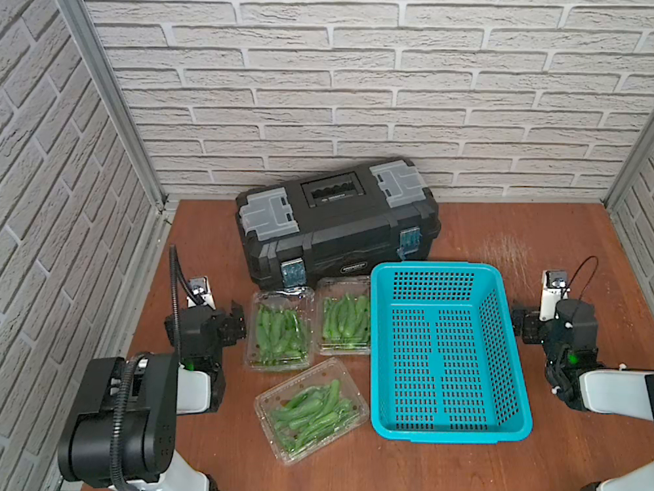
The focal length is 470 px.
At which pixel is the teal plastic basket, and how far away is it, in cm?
(445, 360), 94.9 cm
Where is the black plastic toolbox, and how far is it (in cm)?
(342, 224), 95.6 cm
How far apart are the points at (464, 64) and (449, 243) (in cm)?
40.4
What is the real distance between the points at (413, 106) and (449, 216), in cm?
29.6
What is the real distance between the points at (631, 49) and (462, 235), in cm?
52.0
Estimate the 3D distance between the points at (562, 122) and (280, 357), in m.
0.82
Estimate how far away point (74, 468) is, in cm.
45.3
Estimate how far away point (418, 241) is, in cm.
101.3
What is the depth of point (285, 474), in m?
0.82
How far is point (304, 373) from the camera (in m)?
0.87
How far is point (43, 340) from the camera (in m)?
0.82
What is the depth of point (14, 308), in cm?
75.0
